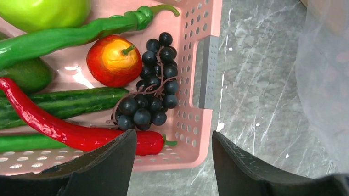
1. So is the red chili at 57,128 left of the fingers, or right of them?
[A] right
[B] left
[B] left
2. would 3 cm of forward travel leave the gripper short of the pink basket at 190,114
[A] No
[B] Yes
[B] Yes
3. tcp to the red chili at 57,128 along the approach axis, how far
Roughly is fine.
2 cm
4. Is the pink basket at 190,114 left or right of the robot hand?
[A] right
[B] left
[A] right
